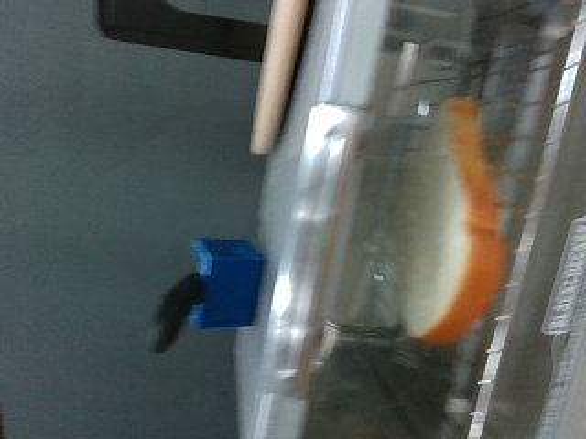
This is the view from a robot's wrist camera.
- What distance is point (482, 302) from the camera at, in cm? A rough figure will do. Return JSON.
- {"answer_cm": 30}
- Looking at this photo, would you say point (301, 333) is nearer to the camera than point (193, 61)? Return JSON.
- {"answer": true}
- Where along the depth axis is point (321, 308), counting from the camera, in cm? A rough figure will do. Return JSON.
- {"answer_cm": 25}
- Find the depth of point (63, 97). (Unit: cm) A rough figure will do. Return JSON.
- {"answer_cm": 57}
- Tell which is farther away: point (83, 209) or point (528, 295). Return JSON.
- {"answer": "point (83, 209)"}
